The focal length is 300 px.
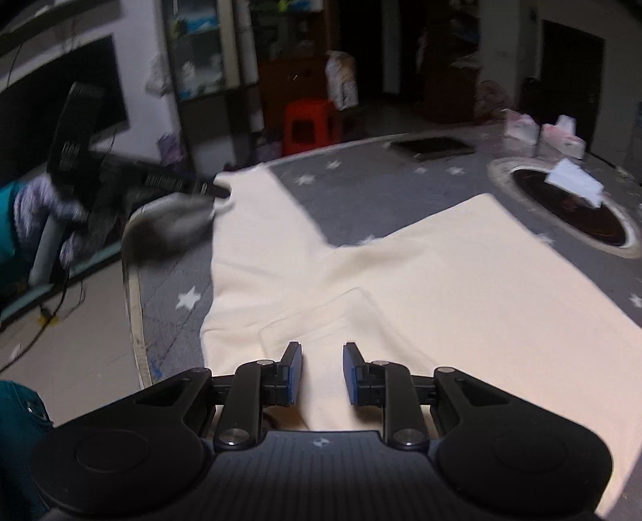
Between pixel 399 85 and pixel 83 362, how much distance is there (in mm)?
5014

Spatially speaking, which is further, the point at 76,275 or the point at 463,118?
the point at 463,118

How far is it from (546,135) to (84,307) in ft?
6.467

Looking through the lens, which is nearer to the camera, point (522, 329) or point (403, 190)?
point (522, 329)

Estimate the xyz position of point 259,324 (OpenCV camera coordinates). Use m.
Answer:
(-0.036, 0.028, 0.171)

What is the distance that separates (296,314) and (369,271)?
0.074 m

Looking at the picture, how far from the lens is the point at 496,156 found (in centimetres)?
46.2

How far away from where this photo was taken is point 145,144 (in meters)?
1.542

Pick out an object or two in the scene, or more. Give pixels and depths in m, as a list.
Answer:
- grey star-print tablecloth (361, 188): 0.348 m

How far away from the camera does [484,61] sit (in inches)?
109.41

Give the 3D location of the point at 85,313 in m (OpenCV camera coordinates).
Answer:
(-1.141, 0.176, 1.107)

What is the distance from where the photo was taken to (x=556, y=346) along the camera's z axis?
161 mm

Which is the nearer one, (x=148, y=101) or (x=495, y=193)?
(x=495, y=193)

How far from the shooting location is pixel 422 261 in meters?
0.230

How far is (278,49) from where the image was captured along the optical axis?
5.850ft

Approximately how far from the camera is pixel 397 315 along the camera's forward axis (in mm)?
194

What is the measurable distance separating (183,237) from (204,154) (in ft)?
5.580

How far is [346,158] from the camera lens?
1.415ft
